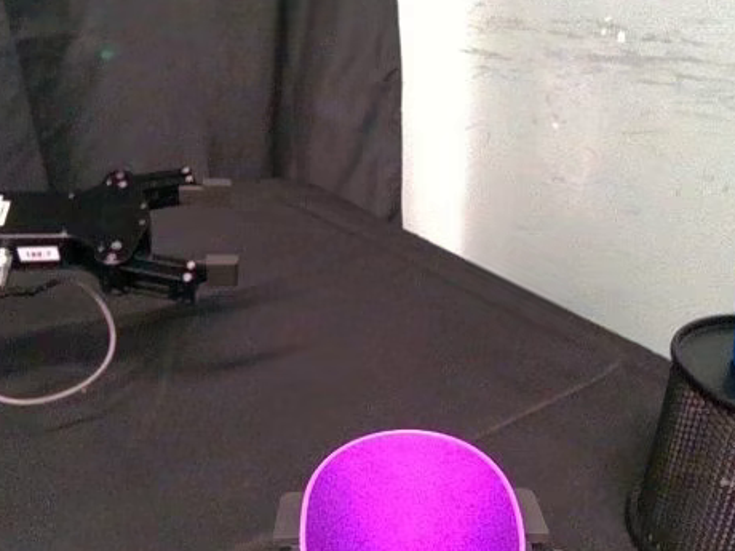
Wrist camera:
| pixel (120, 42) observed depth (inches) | 29.4 |
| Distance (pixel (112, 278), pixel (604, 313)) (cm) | 66.9 |
